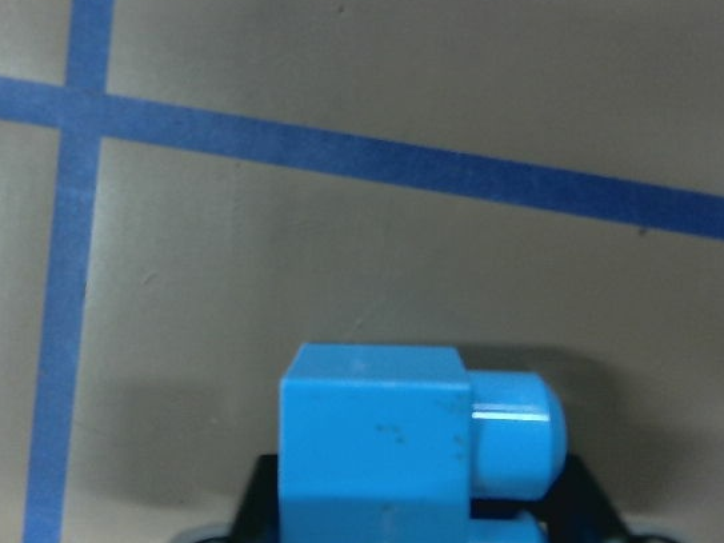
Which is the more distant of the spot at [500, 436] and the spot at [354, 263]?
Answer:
The spot at [354, 263].
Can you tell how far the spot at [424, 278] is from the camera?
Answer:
15 centimeters.
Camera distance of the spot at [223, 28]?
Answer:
14 centimeters.
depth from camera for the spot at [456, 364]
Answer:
13 centimeters.
